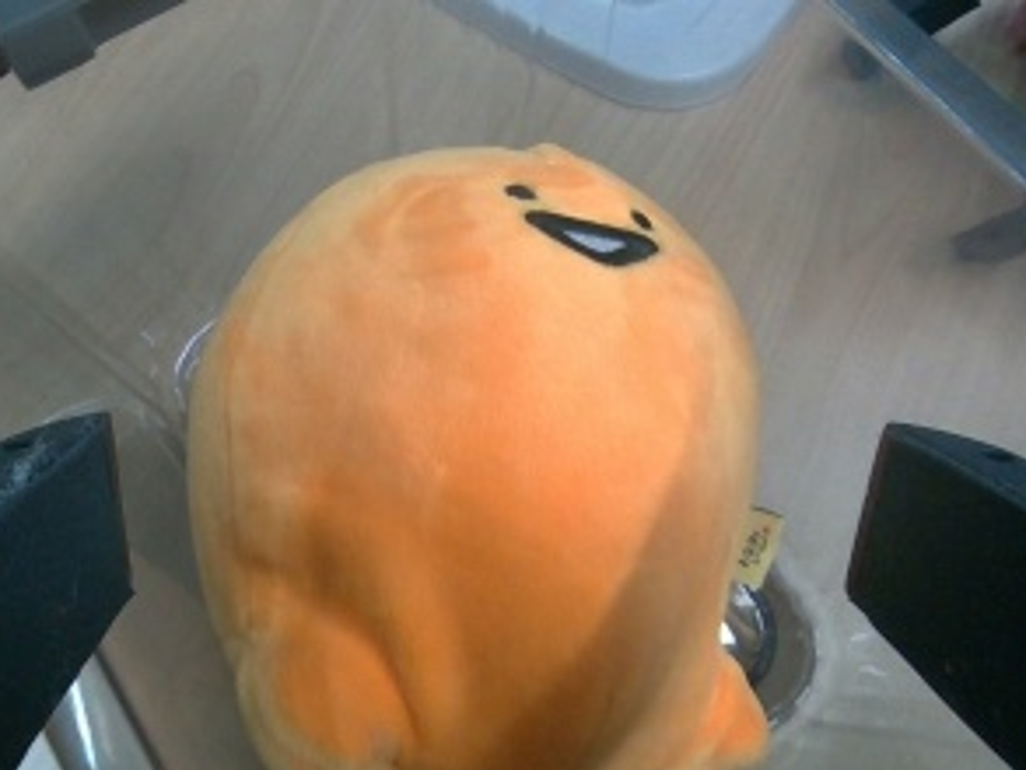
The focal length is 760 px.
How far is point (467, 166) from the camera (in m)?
0.154
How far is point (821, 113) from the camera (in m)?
0.274
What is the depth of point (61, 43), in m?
0.146
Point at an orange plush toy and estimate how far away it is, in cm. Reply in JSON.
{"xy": [474, 400], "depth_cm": 12.4}
